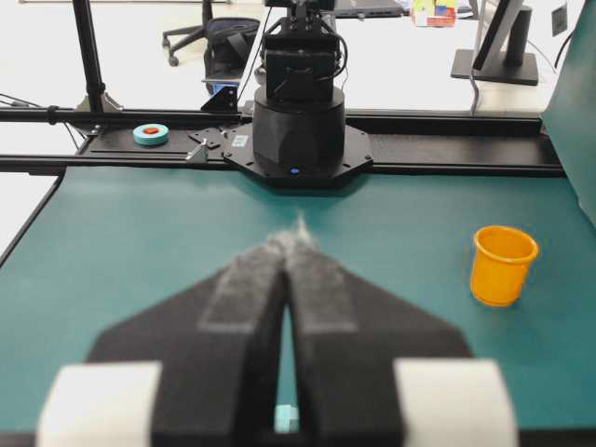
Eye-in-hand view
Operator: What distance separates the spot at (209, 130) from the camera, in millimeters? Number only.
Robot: 950
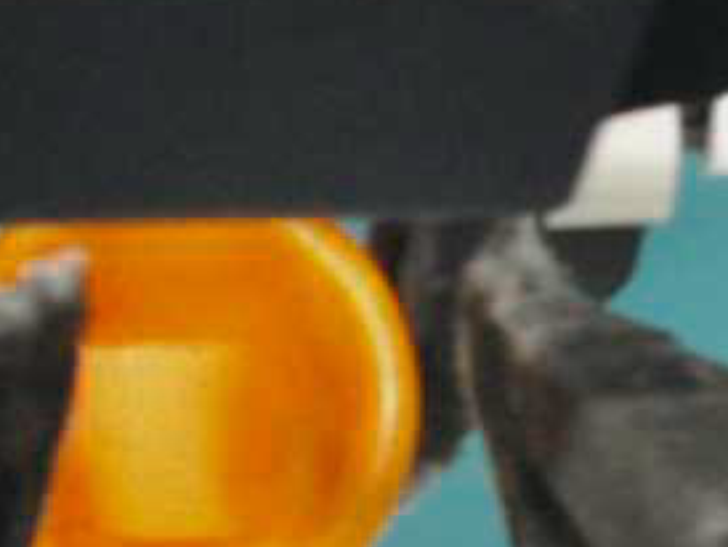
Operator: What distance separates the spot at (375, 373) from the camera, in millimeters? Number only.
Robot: 204
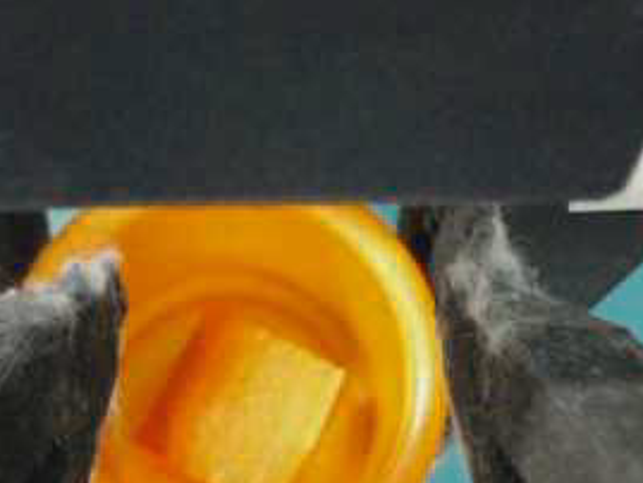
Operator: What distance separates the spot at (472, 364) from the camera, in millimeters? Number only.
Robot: 143
